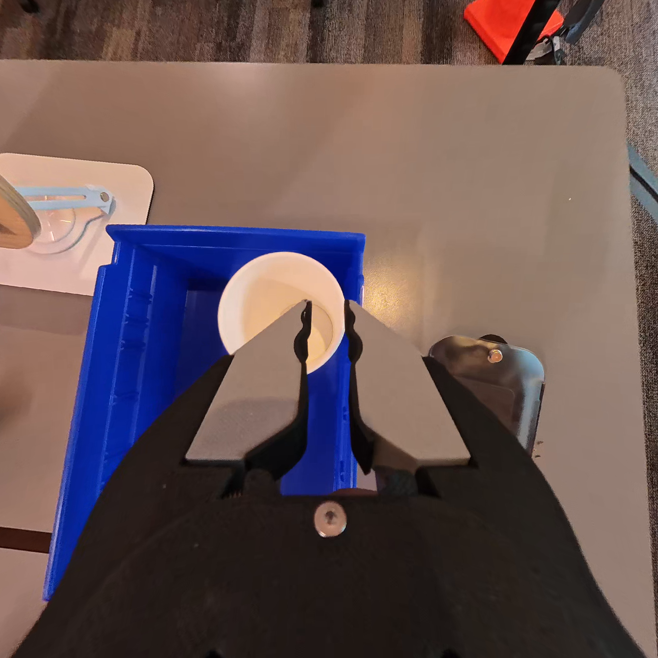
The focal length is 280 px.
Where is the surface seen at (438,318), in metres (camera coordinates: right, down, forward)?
(0.121, -0.011, 0.303)

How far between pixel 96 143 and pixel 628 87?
1863 mm

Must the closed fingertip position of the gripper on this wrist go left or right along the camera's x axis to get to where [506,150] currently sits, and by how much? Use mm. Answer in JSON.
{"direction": "right", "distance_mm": 207}

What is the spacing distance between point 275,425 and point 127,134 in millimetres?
460

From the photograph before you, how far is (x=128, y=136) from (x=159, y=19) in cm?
159.3

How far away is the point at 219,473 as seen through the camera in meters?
0.061

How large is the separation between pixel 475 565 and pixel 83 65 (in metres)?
0.613

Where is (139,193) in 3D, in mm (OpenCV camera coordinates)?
(-231, -166, 337)

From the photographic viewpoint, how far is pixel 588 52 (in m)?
1.158

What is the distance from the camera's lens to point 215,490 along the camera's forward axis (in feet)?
0.188

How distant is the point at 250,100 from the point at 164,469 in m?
0.434

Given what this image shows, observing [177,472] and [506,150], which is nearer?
[177,472]

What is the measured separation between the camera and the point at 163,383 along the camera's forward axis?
0.290m

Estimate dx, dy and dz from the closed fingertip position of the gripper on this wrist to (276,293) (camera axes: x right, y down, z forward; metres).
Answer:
(-0.034, -0.009, 0.028)

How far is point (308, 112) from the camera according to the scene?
1.123 ft

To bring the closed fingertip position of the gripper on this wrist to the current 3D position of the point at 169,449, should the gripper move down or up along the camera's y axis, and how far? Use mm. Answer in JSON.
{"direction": "down", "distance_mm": 43}

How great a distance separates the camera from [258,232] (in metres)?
0.218

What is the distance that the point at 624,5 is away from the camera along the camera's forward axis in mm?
1174

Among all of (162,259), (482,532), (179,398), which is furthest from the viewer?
(162,259)

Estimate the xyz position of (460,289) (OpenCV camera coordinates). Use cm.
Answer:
(14.6, -4.3, 30.6)

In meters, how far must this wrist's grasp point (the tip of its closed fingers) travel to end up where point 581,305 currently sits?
0.307

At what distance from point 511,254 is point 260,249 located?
27.2 centimetres

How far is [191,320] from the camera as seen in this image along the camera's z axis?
31.6cm

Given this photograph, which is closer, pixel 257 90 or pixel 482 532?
pixel 482 532

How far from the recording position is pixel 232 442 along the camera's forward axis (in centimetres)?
6.7

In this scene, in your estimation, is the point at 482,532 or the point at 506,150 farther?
the point at 506,150

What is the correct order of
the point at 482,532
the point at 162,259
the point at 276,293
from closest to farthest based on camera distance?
the point at 482,532, the point at 276,293, the point at 162,259
